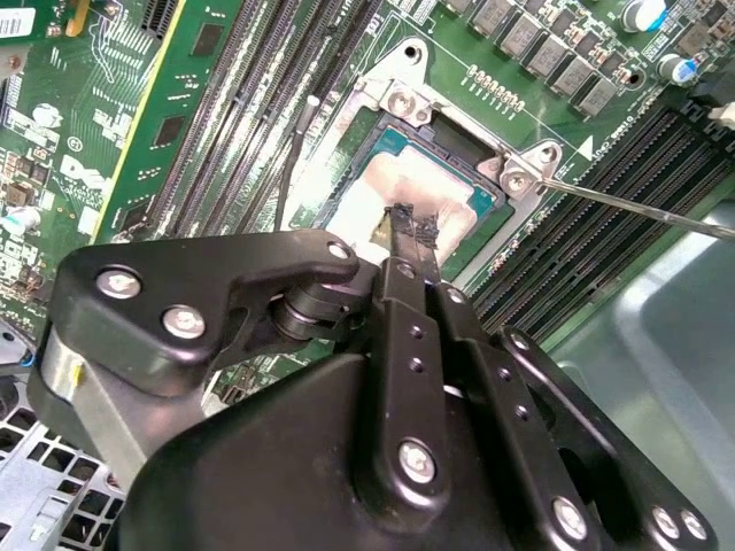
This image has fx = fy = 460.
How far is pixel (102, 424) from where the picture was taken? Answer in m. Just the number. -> 0.065
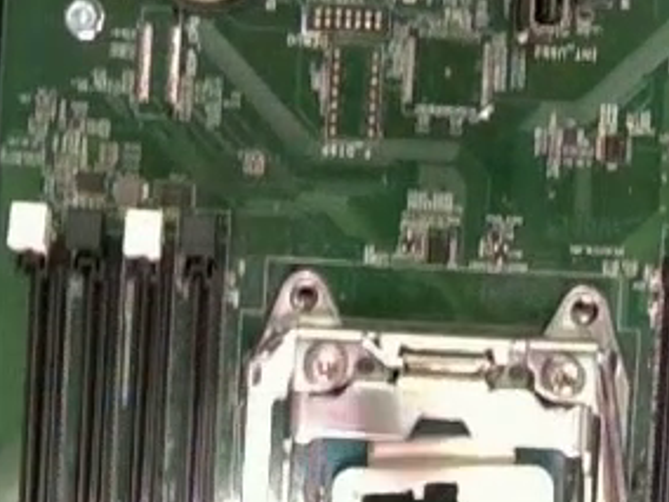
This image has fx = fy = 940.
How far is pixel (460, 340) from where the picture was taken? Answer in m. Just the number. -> 0.184
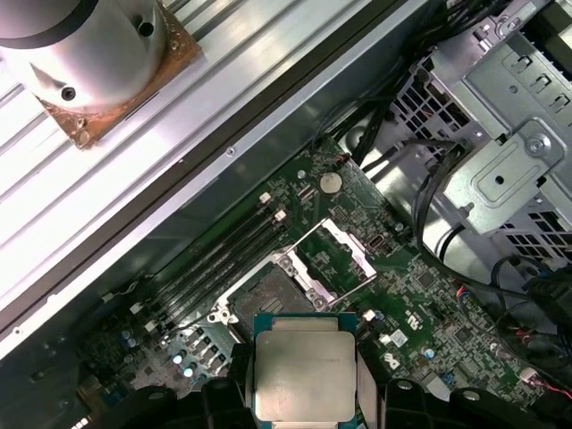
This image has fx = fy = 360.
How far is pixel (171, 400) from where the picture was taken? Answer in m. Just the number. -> 0.101
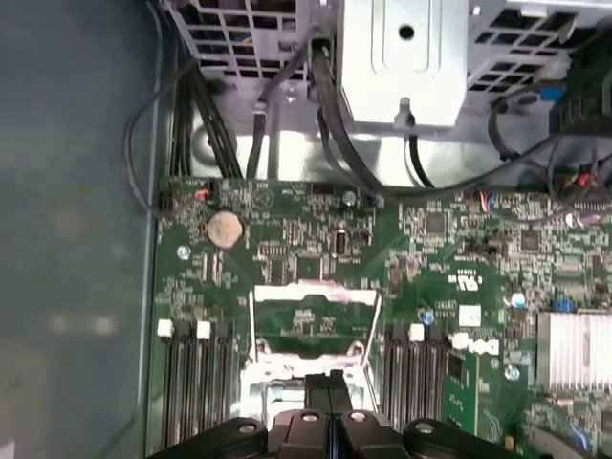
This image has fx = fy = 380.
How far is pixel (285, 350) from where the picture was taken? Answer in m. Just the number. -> 0.216
